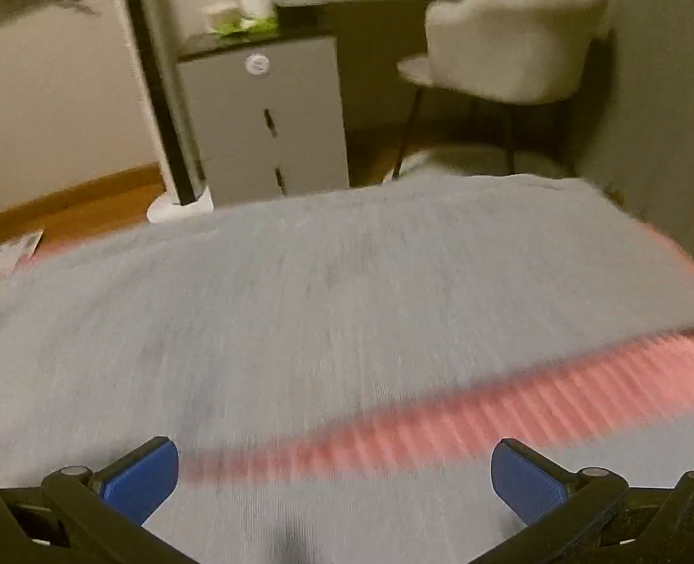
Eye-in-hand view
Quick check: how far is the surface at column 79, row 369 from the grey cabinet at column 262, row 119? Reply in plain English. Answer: roughly 1070 mm
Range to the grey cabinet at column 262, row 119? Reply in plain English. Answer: The depth is 1252 mm.
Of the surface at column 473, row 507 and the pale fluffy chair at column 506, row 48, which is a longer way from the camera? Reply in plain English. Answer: The pale fluffy chair at column 506, row 48 is the more distant one.
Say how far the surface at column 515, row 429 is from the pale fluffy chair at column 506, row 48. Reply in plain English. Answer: I get 995 mm.
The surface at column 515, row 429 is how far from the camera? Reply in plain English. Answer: Estimated at 260 mm.
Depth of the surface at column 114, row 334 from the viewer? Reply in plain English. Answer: Maybe 337 mm.
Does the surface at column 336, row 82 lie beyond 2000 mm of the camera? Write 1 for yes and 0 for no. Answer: 0
